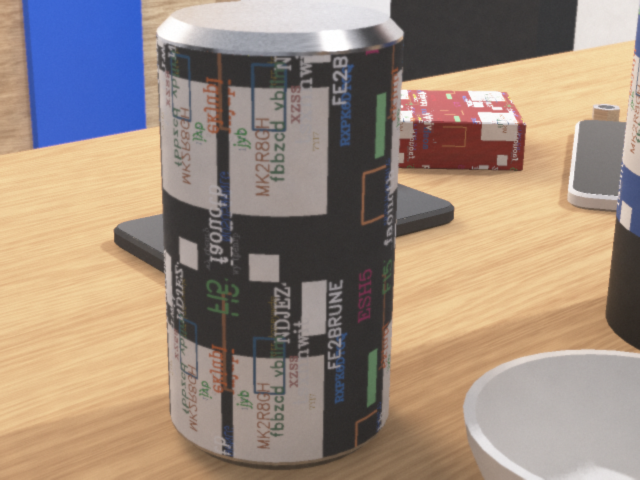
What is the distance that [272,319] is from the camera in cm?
28.9

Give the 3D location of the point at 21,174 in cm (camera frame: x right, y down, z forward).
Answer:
(-15.6, -3.4, 57.7)

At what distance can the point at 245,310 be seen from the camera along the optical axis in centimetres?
28.9

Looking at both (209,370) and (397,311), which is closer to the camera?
(209,370)

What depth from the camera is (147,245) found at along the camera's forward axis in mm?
456

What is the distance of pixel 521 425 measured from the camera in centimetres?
30.6

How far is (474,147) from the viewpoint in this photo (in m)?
0.59

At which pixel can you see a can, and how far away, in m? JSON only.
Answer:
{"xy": [279, 226], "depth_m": 0.280}

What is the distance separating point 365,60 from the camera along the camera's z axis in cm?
27.4

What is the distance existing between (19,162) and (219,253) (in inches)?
13.53

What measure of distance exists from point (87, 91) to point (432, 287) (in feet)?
7.80

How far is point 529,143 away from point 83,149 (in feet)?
0.85

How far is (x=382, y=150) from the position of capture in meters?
0.29

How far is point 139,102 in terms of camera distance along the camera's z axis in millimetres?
2814

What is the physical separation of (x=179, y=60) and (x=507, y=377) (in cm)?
12.3

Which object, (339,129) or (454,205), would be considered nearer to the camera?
(339,129)

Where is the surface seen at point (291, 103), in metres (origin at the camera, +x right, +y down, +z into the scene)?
(-0.007, -0.033, 0.270)

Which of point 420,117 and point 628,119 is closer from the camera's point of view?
point 628,119

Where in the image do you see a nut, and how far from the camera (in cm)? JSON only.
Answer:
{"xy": [606, 112], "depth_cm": 70.0}
